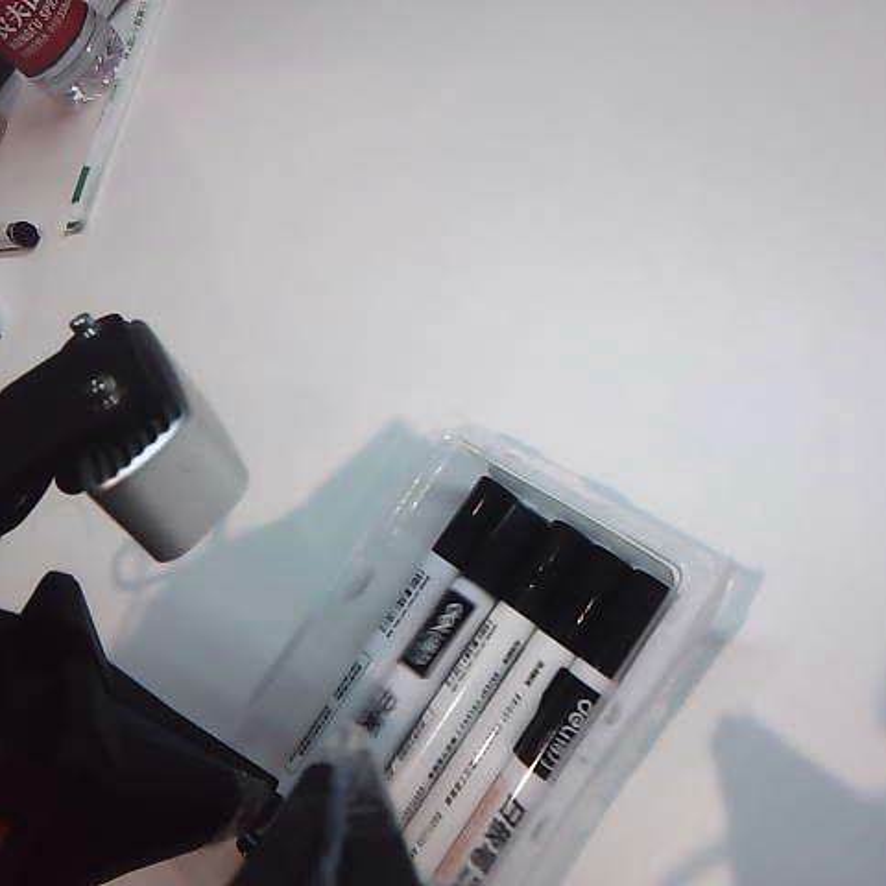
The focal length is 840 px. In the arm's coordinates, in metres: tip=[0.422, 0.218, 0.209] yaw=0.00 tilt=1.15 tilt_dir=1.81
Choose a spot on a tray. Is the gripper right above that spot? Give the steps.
Tray: pixel (707, 611)
Spot straight below the gripper: (689, 876)
Error right in the picture ≈ 0.019 m
Error up in the picture ≈ 0.060 m
Picture right, in the arm's axes = (cos(yaw), sin(yaw)) = (cos(0.00), sin(0.00)) = (1.000, 0.000)
Picture up, in the arm's axes = (-sin(yaw), cos(yaw)) = (0.000, 1.000)
Move = error right · picture right + error up · picture up = 0.019 · (1.000, 0.000) + 0.060 · (0.000, 1.000) = (0.019, 0.060) m
Goal = tip + move = (0.422, 0.218) + (0.019, 0.060) = (0.441, 0.278) m
Distance to move = √(0.019² + 0.060²) = 0.063 m
Lined up (within 0.02 m)? 0.063 ≥ 0.02, so no
